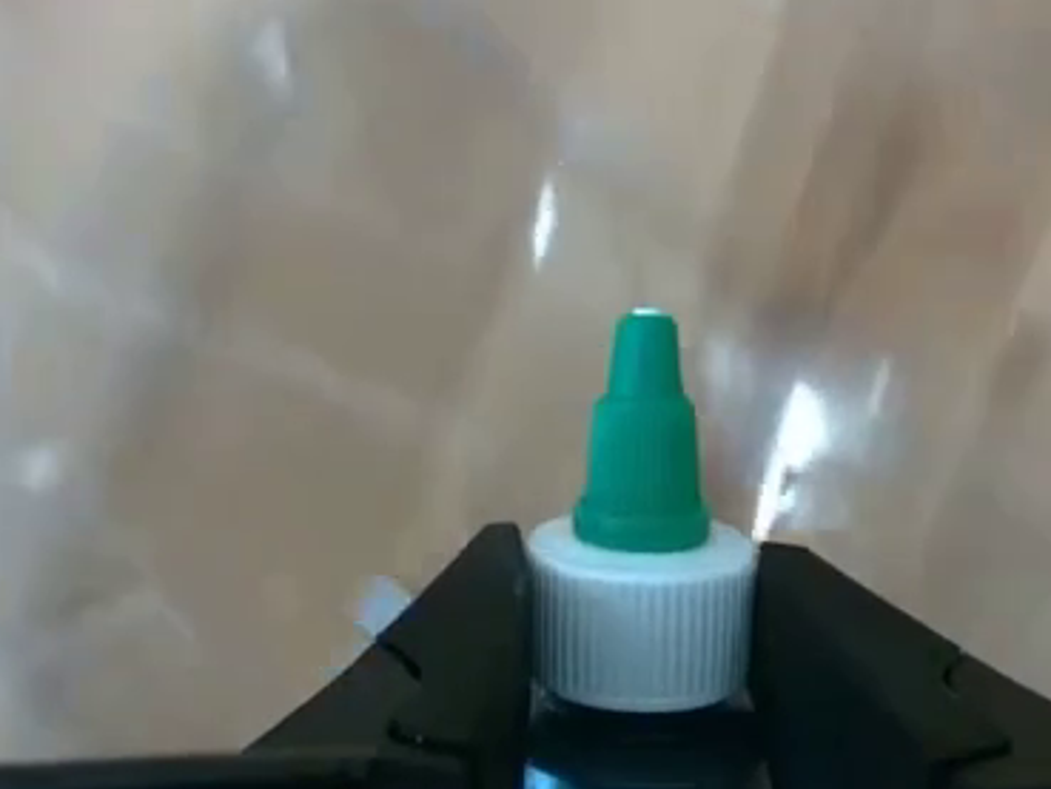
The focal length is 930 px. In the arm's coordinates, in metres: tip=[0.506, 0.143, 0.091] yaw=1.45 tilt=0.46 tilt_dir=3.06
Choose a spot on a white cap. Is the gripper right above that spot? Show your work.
White cap: at (636, 613)
Where the gripper would land: (651, 574)
Gap right in the image: about -0.003 m
Gap up in the image: about -0.002 m
Image right, in the arm's axes = (cos(yaw), sin(yaw)) = (cos(1.45), sin(1.45)) = (0.121, 0.993)
Image up, in the arm's axes = (-sin(yaw), cos(yaw)) = (-0.993, 0.121)
Move = gap right * image right + gap up * image up = -0.003 * (0.121, 0.993) + (-0.002) * (-0.993, 0.121) = (0.002, -0.003) m
Goal = tip + move = (0.506, 0.143) + (0.002, -0.003) = (0.508, 0.140) m
Length of the move = sqrt(0.002^2 + (-0.003)^2) = 0.004 m
Lined up (within 0.02 m)? 0.004 < 0.02, so yes
